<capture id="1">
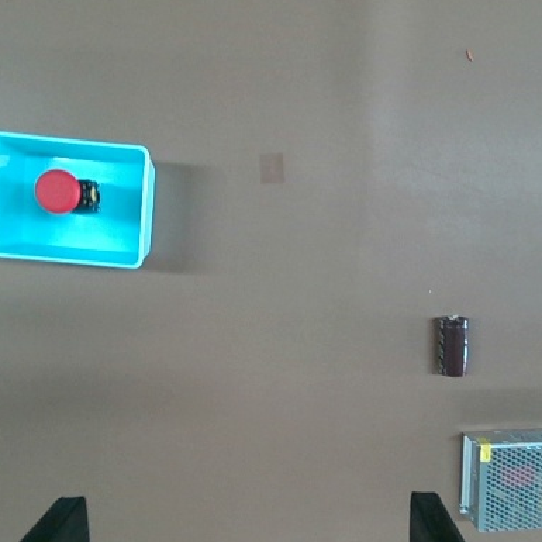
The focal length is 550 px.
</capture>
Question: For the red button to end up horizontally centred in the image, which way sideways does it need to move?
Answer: right

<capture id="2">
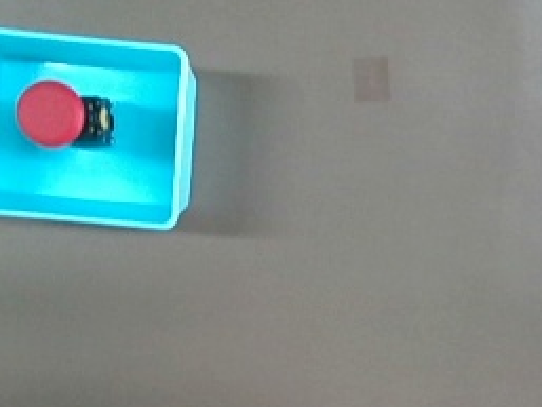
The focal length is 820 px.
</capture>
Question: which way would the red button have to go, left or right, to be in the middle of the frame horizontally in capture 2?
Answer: right

